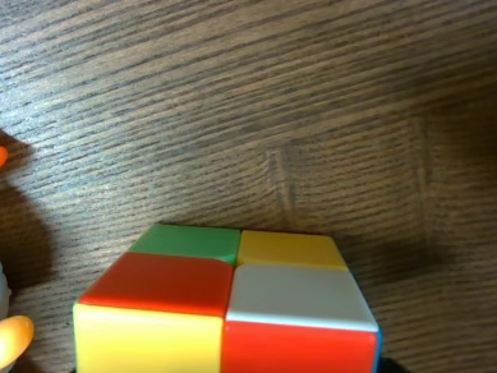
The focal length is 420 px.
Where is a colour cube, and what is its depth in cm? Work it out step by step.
Pixel: (228, 332)
Opposite edges: (75, 341), (379, 344)
Apparent size = sqrt((379 - 75)^2 + (344 - 341)^2) = 304 px
Physical size ≈ 4.9 cm
Distance from the camera = focal length * physical size / apparent size = 420 * 4.9 / 304 = 6.8 cm
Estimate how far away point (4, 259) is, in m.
0.12
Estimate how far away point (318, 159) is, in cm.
10.9
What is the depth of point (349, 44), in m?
0.10
